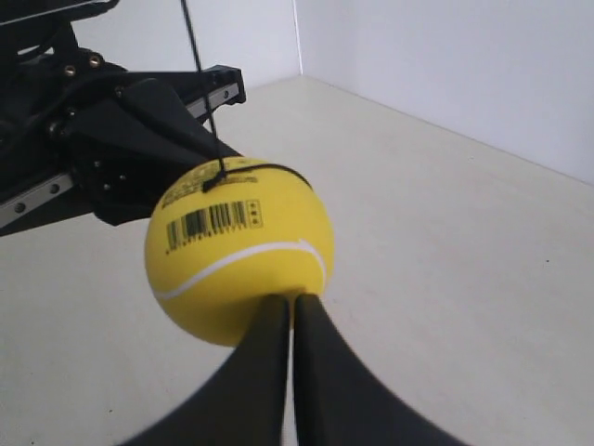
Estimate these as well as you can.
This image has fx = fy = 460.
From fingertips to the ball located at x=238, y=249, what's the distance?
a) 27 mm
b) 13 mm
a

